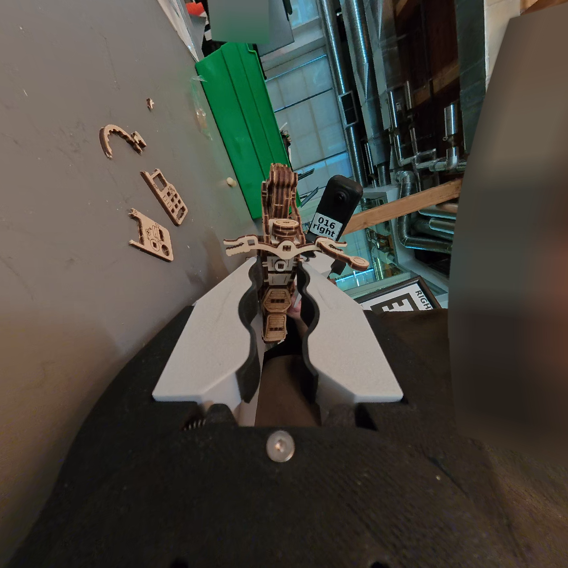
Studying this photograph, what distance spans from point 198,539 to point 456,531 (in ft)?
0.140

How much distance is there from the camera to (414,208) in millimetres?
2757

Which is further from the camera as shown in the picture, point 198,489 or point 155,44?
point 155,44

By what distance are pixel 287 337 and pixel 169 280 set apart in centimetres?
24.6

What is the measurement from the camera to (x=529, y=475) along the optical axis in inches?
7.29

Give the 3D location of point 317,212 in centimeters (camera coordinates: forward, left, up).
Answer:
(31.7, -4.4, 9.5)

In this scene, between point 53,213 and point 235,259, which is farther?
point 235,259

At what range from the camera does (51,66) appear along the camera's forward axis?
0.104m

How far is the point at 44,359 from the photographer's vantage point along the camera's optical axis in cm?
6.9

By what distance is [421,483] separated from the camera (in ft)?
0.148

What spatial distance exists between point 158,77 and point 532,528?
458 mm

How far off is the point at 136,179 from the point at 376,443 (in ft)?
0.550

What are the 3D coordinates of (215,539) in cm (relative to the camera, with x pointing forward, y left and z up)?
(3.9, 1.1, -4.2)

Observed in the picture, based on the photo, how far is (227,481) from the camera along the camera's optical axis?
45 millimetres

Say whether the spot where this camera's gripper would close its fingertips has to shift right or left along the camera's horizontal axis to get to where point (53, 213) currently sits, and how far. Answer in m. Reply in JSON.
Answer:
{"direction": "left", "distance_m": 0.082}

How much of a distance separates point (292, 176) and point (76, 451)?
13.2cm

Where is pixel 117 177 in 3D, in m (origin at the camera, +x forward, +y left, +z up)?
(0.124, 0.087, 0.055)

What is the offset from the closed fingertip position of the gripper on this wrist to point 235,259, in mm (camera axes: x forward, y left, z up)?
(133, 58, 15)

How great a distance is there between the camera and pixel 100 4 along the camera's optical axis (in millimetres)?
162

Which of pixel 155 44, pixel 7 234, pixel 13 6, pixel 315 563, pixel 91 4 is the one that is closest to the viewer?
pixel 315 563

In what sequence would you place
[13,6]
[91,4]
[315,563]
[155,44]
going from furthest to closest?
[155,44] → [91,4] → [13,6] → [315,563]

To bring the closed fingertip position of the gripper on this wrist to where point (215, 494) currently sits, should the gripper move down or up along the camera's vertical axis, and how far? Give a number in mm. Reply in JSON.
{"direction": "down", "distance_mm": 53}

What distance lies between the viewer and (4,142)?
7.6cm

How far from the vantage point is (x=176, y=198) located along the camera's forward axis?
0.176 metres

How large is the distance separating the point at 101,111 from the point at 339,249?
149mm

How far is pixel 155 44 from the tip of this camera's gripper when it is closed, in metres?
0.279

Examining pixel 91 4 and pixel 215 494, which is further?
pixel 91 4
